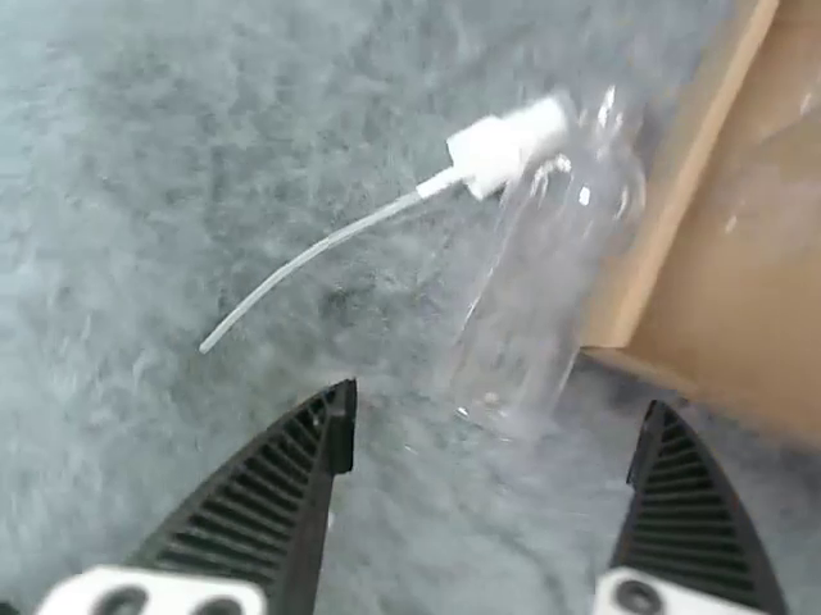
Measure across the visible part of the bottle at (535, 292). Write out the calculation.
Actual size ≈ 13.1 cm
Endpoints: (480, 424), (620, 91)
Apparent size = sqrt((620 - 480)^2 + (424 - 91)^2) = 361 px
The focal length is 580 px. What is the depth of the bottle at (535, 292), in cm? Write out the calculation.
Distance = focal length * actual size / apparent size = 580 * 13.1 / 361 = 21.0 cm
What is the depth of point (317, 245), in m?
0.220
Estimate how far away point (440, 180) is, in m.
0.214
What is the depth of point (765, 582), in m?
0.076
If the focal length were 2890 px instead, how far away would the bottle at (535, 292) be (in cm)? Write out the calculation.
Distance = focal length * actual size / apparent size = 2890 * 13.1 / 361 = 104.9 cm
